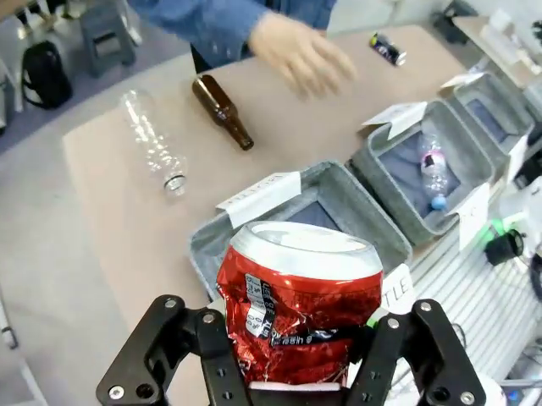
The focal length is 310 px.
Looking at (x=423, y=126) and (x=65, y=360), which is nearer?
(x=423, y=126)

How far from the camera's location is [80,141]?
1.823 ft

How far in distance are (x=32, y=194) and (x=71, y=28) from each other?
1593 mm

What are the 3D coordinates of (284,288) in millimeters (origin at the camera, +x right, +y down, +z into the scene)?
(4, 26, 96)

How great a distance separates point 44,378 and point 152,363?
1.615 metres

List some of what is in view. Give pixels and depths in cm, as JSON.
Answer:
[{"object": "crushed red can", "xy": [301, 305], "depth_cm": 9.6}, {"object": "dark can", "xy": [386, 47], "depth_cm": 75.6}]

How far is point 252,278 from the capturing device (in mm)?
103

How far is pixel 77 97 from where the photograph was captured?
1.656 m

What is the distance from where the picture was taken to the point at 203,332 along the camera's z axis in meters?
0.098

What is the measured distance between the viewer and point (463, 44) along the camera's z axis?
266.1cm

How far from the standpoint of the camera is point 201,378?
429 mm

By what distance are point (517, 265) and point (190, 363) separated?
0.960 m

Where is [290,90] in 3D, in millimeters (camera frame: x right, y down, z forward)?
(44, -268, 673)

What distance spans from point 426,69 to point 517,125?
34.0 cm

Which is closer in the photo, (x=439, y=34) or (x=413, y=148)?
(x=413, y=148)

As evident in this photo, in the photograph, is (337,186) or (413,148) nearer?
(337,186)

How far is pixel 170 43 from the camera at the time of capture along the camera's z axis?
1.912 meters

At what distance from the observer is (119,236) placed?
1.618ft
